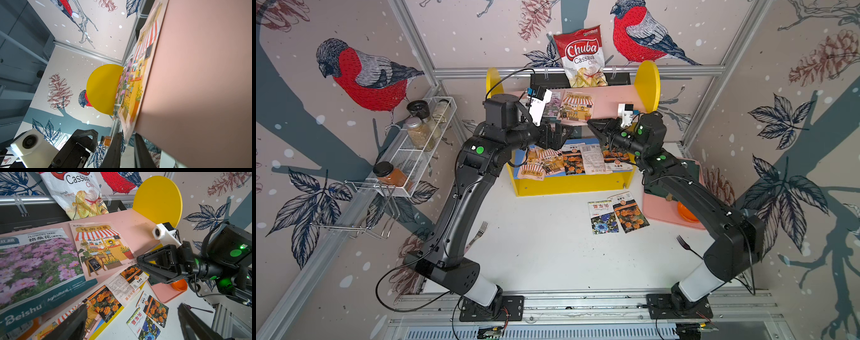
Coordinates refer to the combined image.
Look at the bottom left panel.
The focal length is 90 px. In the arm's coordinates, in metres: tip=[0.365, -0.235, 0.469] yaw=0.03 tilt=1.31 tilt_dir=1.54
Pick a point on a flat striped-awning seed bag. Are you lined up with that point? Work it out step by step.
Flat striped-awning seed bag: pixel (100, 247)
Where the gripper would land if lowered vertically: (126, 321)
Offset right in the image ≈ -0.064 m
Offset up in the image ≈ 0.128 m
Image right, in the arm's axes = (cos(yaw), sin(yaw)) = (cos(0.03), sin(0.03)) = (1.000, 0.030)
Image up, in the arm's axes = (-sin(yaw), cos(yaw)) = (-0.030, 1.000)
Move = offset right * image right + offset up * image up = -0.064 * (1.000, 0.030) + 0.128 * (-0.030, 1.000) = (-0.068, 0.126) m
Goal = tip + move = (0.365, -0.235) + (-0.068, 0.126) = (0.297, -0.109) m
Length of the move = sqrt((-0.068)^2 + 0.126^2) = 0.143 m
Lined up (within 0.02 m)? 0.143 >= 0.02, so no
